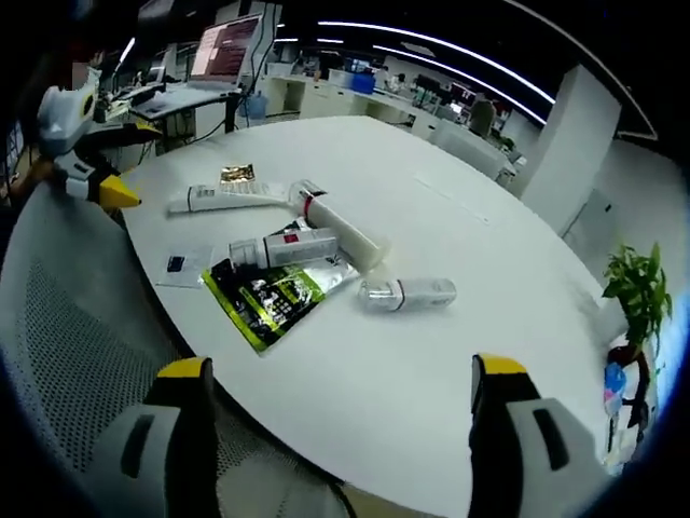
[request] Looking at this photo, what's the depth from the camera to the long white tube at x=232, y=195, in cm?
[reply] 29.1cm.
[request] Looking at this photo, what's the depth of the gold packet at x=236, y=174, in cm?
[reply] 36.8cm.
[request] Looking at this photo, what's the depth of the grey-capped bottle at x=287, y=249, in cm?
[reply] 23.3cm.
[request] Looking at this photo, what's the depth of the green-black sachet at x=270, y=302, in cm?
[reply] 21.6cm.
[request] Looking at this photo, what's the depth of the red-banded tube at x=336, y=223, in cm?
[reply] 27.9cm.
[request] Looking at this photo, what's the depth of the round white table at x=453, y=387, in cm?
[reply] 19.3cm.
